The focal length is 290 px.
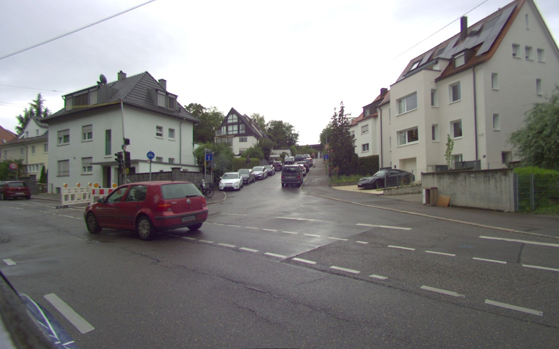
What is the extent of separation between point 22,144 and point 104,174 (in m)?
30.7

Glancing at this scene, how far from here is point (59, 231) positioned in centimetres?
863

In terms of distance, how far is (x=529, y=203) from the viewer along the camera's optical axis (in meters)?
12.1

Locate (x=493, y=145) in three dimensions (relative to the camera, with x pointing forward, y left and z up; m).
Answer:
(21.35, -16.01, 2.00)

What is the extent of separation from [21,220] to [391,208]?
14724mm

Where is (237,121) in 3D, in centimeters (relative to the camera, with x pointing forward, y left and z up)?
(6950, 912, 1223)

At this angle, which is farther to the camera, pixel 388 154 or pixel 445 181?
pixel 388 154

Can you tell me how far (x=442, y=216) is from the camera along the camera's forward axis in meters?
9.43

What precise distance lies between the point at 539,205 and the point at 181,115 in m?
28.1

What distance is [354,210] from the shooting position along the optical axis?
11736 mm

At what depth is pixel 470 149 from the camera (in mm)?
22377

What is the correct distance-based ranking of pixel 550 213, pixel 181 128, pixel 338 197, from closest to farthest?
pixel 550 213
pixel 338 197
pixel 181 128

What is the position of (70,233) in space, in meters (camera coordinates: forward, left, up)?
(8.54, 6.03, -1.71)

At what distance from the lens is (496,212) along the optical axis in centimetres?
1028

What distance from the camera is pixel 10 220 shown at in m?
11.3

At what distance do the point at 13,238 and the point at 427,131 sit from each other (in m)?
26.9

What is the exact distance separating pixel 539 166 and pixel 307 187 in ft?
59.0

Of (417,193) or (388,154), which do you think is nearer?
(417,193)

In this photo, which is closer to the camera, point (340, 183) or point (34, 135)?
point (340, 183)

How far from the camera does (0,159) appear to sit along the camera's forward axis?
4884 centimetres

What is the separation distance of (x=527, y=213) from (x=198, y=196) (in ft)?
36.0

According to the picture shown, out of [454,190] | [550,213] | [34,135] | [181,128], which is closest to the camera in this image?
[550,213]

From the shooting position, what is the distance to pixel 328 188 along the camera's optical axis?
81.9ft
